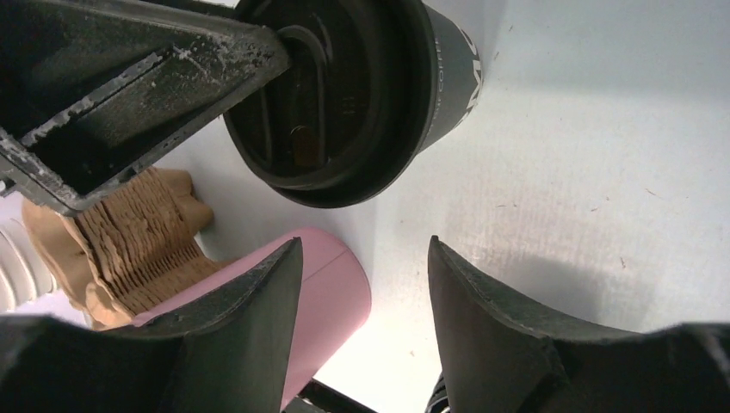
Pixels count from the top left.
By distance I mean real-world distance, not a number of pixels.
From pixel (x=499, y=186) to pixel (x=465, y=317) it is 145 millimeters.
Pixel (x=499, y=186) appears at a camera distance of 223 millimeters.
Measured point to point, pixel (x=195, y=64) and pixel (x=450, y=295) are 106 millimeters apart.
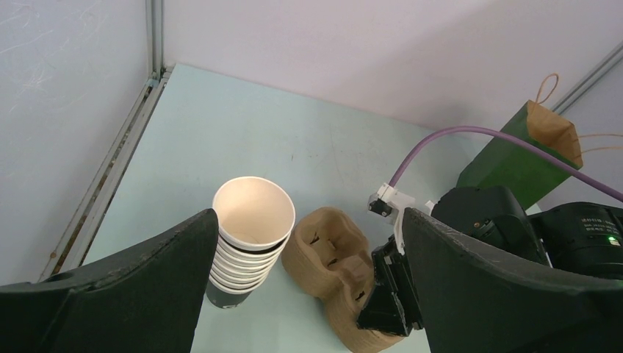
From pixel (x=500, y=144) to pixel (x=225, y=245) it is 671 millimeters.
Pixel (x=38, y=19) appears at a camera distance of 365 millimeters.
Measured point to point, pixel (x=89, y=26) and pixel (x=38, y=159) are 218 millimeters apart.
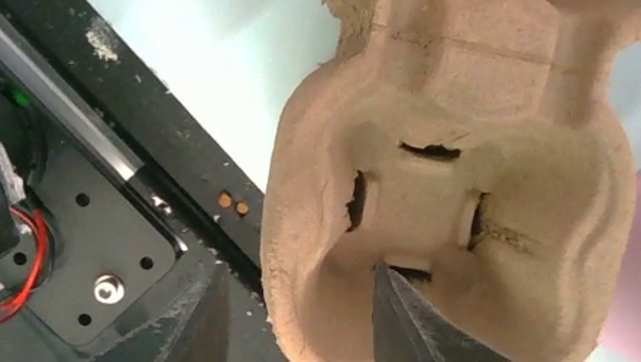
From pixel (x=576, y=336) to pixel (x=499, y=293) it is 29 millimeters.
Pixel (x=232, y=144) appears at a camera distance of 290 millimeters.
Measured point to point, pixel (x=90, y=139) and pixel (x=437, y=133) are 164 millimeters apart.
